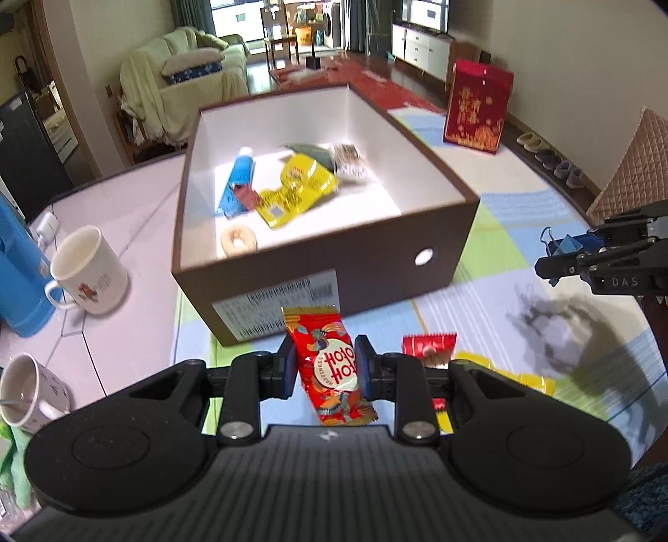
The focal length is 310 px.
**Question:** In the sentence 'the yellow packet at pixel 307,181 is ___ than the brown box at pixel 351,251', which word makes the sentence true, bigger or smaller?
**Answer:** smaller

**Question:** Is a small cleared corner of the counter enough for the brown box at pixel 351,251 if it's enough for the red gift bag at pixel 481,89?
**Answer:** no

